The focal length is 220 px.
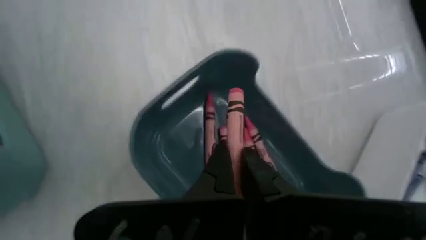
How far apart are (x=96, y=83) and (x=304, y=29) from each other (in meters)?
0.244

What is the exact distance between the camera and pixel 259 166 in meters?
0.081

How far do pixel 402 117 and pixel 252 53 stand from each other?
17.0 cm

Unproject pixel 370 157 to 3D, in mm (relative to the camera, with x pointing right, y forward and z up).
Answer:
(161, 219, -38)

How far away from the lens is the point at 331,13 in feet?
0.923

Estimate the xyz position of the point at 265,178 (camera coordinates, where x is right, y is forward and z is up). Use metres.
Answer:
(0.017, 0.071, -0.019)

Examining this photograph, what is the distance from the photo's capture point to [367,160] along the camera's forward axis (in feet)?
0.723

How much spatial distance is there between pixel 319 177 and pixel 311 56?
0.139 meters

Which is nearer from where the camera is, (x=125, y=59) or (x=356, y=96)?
(x=125, y=59)

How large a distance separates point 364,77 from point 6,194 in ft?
1.216

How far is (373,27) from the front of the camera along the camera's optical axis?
28.9 cm

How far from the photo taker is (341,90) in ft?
0.820

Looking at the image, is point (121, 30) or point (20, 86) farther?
point (121, 30)

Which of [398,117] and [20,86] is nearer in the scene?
[20,86]

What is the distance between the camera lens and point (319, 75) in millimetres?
250

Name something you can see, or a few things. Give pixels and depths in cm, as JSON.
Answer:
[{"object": "small blue-grey tray", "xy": [167, 142], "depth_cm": 19.4}, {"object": "pink crayon", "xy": [234, 113], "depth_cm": 11.3}]

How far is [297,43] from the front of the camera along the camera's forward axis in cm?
25.7

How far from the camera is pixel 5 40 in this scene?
191 millimetres
